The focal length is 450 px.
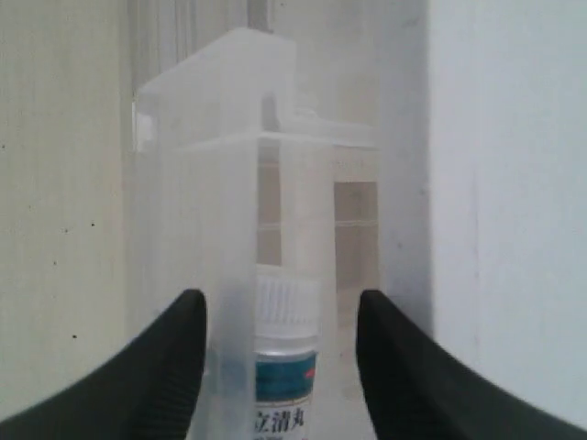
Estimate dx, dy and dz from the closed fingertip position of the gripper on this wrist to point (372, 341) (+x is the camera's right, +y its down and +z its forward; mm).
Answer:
(19, 1, -14)

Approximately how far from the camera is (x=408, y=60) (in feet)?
0.378

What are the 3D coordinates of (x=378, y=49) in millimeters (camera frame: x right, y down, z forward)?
(23, -41, 121)

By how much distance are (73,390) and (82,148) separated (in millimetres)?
248

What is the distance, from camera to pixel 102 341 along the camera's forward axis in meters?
0.298

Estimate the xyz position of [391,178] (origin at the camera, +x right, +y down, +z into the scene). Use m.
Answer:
(0.026, -0.006, 0.119)

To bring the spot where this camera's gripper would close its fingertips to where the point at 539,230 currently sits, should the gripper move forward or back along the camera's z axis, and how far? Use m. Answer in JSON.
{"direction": "forward", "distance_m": 0.044}

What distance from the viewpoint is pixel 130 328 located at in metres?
0.309

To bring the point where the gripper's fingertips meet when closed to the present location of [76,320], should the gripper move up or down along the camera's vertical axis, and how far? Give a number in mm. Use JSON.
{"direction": "down", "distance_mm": 44}

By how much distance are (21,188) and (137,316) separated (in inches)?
4.34

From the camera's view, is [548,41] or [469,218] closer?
[469,218]

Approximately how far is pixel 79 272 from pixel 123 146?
8.7cm

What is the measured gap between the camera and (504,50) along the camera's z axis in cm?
15.1

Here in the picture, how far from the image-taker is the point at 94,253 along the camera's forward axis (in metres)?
0.295

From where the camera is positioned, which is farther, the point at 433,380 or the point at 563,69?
the point at 563,69

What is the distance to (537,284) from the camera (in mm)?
162

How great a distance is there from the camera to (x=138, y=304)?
31.2 cm

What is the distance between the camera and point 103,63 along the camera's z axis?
297 mm

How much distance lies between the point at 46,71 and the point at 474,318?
273 millimetres

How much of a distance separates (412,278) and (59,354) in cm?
25.3

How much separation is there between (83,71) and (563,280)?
287 millimetres

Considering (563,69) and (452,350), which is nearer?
(452,350)

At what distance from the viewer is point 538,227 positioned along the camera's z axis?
0.164m

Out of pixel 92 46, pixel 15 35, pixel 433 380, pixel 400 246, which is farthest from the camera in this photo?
pixel 92 46

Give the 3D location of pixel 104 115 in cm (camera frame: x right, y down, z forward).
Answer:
(-12.3, -5.6, 29.8)

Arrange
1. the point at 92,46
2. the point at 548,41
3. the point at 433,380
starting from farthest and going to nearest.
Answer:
the point at 92,46 > the point at 548,41 > the point at 433,380

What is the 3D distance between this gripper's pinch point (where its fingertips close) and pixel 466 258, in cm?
5.3
